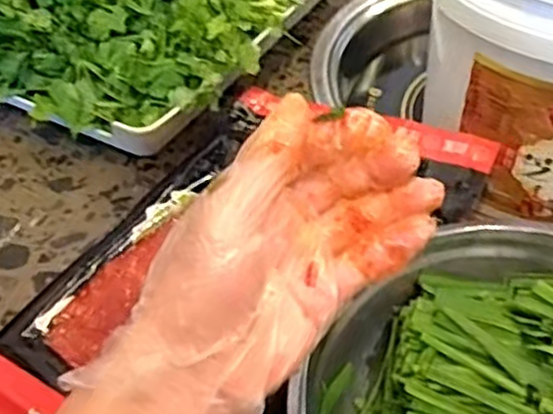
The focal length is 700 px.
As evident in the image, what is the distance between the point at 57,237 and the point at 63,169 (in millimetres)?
64

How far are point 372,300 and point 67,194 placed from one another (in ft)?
0.743

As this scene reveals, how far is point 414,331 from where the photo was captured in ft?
1.171

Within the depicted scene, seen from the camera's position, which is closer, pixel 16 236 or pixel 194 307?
pixel 194 307

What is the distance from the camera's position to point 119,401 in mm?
243

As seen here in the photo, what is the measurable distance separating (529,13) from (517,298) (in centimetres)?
16.1

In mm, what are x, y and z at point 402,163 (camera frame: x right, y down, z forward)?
(54, -19, 300)

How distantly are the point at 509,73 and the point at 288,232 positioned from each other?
0.701ft

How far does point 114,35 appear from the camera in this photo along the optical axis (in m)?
0.479

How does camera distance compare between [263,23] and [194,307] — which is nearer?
[194,307]

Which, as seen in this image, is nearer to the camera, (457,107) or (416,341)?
(416,341)

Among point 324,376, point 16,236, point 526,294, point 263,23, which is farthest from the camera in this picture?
point 263,23

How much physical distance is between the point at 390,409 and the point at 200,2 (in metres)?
0.297

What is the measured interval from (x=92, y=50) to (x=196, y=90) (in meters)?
0.077

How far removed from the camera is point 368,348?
0.374 m

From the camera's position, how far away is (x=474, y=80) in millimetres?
447

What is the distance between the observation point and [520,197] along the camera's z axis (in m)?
0.485

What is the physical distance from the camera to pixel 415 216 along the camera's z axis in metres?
0.297

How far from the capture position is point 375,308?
37.7 centimetres

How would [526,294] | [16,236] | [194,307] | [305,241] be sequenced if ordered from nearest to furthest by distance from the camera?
[194,307] → [305,241] → [526,294] → [16,236]

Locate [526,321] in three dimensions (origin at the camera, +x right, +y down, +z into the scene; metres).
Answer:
(0.128, 0.059, 0.360)

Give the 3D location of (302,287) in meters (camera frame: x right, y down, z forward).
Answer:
(0.011, 0.033, 0.290)

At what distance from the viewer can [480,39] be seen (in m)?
0.426
